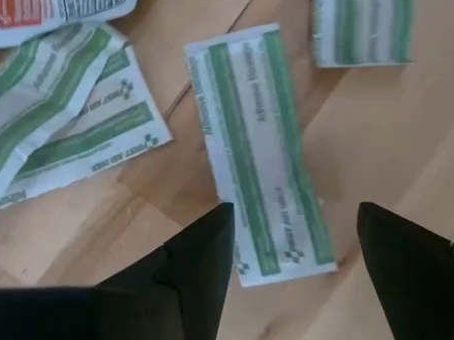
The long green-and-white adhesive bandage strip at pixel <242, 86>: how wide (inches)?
Best guess: 1.3 inches.
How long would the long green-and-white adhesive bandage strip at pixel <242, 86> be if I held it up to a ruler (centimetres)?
It's about 9.2 centimetres long.
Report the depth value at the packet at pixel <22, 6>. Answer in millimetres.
Roughly 117 millimetres.
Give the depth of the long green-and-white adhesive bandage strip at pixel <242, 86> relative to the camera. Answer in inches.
Around 4.7 inches.
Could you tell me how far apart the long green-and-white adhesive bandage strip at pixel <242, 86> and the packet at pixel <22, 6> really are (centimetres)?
~8.4 centimetres
